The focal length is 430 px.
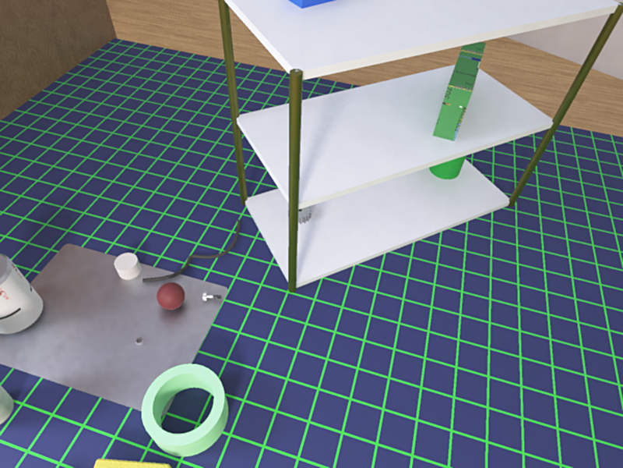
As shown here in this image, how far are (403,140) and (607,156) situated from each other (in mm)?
639

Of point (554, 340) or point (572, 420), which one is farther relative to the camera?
point (554, 340)

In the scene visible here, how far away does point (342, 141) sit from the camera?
0.666 meters

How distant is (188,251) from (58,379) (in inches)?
10.78

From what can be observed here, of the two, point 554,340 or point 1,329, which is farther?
point 554,340

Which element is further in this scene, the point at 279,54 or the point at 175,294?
the point at 175,294

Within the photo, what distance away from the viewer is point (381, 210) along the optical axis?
83.7 cm

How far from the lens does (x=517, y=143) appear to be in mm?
1018

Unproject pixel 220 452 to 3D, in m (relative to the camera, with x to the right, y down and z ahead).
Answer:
(-0.117, 0.281, 0.550)

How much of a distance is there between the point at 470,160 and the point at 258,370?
0.669 metres

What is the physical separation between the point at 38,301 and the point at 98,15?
914mm

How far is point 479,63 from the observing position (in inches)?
26.32

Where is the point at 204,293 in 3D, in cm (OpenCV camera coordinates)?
(-17.3, 9.6, 68.8)

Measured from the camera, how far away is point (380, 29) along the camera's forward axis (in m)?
0.500

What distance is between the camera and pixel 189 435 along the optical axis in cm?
51.6

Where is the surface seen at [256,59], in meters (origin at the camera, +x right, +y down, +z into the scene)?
(-0.332, -1.053, 2.582)

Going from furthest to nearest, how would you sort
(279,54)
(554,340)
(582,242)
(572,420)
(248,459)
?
(582,242) > (554,340) > (572,420) > (248,459) > (279,54)

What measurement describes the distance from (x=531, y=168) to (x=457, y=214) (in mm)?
155

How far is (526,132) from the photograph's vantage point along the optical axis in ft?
2.330

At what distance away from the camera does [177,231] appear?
792 millimetres

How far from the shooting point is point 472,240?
31.85 inches

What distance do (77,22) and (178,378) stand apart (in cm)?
104.0

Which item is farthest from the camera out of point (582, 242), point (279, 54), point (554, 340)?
point (582, 242)
